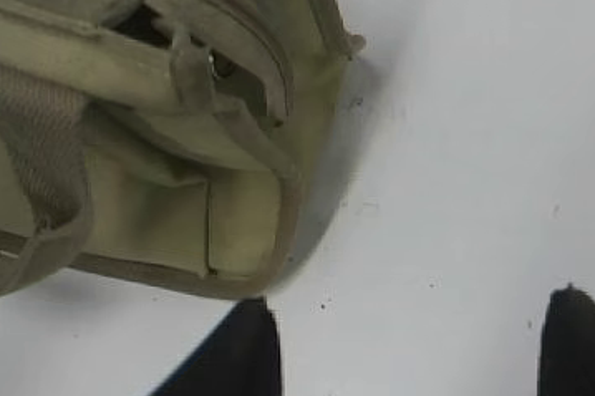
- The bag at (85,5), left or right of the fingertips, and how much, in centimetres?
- 9.5 centimeters left
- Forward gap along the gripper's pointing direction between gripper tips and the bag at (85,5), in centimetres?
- 14.9 centimeters
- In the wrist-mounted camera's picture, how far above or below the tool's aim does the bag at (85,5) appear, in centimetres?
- 2.3 centimeters up
